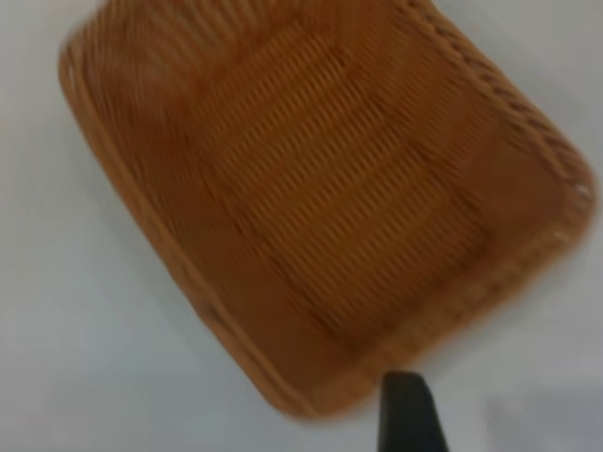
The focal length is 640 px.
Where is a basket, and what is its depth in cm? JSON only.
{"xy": [327, 200], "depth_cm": 43.1}
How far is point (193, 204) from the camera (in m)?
0.429
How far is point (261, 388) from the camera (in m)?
0.322
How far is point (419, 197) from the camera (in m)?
0.414
